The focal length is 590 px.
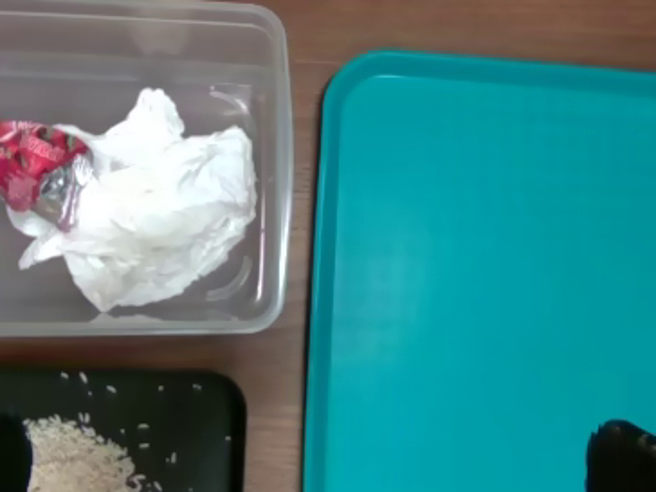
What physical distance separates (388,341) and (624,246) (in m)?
0.198

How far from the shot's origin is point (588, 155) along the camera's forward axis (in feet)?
1.489

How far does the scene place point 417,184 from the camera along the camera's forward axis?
43.6 centimetres

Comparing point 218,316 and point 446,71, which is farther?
point 446,71

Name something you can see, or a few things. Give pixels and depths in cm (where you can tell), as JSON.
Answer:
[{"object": "red wrapper", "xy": [6, 154], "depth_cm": 35.7}, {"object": "clear tub", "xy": [276, 127]}, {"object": "rice", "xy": [85, 478], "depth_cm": 38.8}, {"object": "white napkin", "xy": [157, 200], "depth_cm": 38.0}]

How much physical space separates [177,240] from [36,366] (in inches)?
5.22

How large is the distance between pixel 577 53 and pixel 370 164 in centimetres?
19.3

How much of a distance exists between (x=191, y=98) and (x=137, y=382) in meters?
0.204

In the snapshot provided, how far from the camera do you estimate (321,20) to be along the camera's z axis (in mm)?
440

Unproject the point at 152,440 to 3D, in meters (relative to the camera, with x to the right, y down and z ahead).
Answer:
(-0.120, 0.133, 0.398)

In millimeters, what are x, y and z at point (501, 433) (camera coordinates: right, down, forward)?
(126, 136, 429)

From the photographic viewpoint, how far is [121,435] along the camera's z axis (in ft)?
1.299

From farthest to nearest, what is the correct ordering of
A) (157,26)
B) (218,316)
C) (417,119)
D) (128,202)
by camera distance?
(417,119), (218,316), (128,202), (157,26)

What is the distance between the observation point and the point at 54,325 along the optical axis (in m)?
0.367

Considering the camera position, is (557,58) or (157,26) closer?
(157,26)

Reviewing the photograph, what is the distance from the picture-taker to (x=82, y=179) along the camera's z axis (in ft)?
1.167

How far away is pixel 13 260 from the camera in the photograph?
1.296ft

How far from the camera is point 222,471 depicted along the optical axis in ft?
1.321
